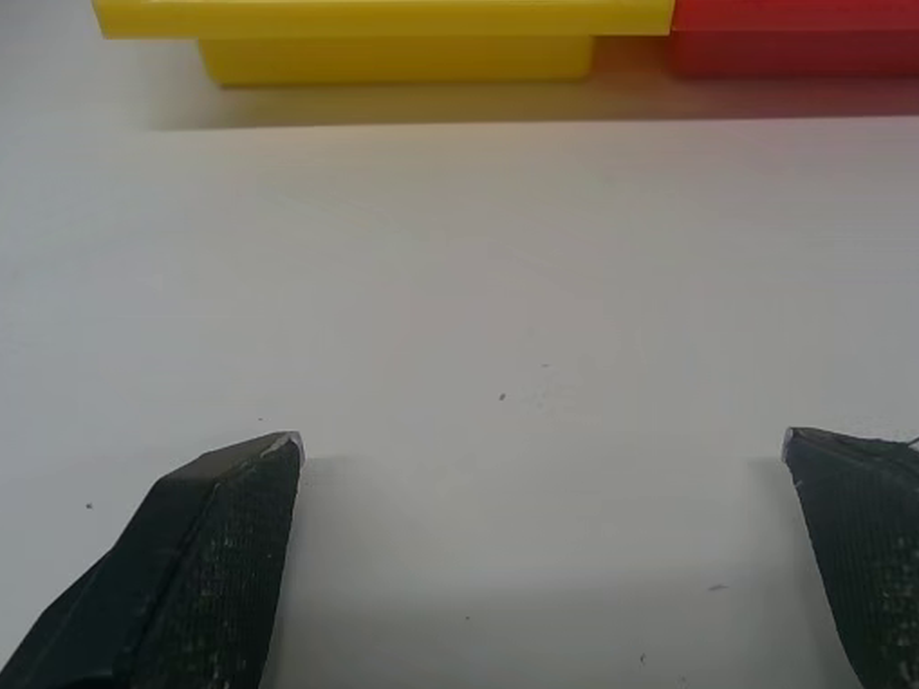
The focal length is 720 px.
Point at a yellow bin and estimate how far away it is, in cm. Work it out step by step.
Position in the image: (273, 17)
Endpoints: (100, 18), (670, 18)
Size in pixels = 670 - 100 = 570 px
Physical size ≈ 11.5 cm
Distance from the camera = focal length × physical size / size in pixels = 720 × 11.5 / 570 = 14.5 cm
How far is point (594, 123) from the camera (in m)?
0.17
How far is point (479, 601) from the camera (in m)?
0.10
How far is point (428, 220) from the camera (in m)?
0.14
